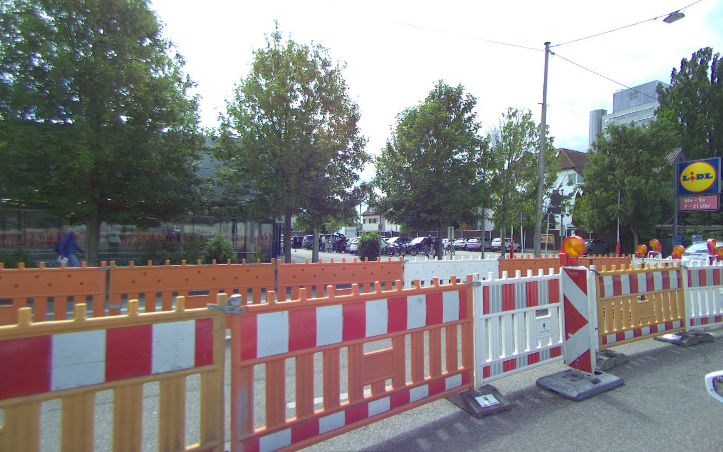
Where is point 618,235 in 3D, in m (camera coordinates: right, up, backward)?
(23.25, -0.64, -33.88)

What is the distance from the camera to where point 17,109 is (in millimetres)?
9156

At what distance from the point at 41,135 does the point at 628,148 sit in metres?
35.8

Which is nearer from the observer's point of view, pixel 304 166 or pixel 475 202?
pixel 304 166

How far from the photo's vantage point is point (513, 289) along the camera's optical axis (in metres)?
3.72

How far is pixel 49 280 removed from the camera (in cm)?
459

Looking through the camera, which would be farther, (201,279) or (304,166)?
(304,166)

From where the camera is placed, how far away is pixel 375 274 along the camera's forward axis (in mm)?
6303

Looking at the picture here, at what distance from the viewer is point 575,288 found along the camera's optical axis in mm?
3674

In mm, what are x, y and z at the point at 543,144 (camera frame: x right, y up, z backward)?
(8849, 4004, -18264)

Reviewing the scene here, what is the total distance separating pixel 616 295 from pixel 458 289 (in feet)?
8.66

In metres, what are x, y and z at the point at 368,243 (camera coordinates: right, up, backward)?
(0.19, -0.70, -18.85)

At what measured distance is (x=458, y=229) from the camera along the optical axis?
5178 cm

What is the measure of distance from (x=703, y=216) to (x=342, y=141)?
3870 centimetres

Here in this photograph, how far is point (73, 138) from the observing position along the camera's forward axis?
968 cm

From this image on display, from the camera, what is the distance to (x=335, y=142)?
12.7 metres

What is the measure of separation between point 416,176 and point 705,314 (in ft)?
35.3

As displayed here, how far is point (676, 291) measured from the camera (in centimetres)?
552

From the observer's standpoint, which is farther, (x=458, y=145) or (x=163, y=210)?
(x=458, y=145)

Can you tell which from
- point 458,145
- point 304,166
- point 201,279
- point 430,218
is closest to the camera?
point 201,279

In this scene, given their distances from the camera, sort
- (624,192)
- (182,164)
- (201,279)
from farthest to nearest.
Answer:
(624,192)
(182,164)
(201,279)

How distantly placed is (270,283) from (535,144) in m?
16.9

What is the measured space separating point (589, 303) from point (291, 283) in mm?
4066
